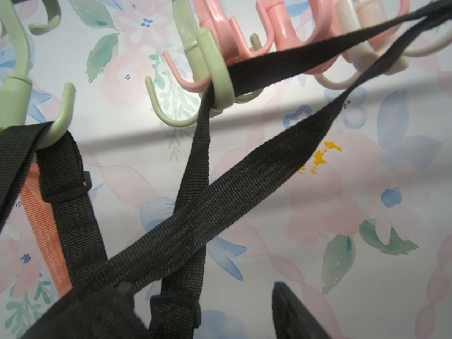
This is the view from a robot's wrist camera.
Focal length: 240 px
[INFO] the black strap at [64, 179] left/right of gripper: left
[INFO] wrist frame vert delta from the gripper axis to the black strap at [64, 179]: up: 0.01 m
[INFO] the black strap at [64, 179] forward separation from the fingertips along the gripper's axis: 0.06 m
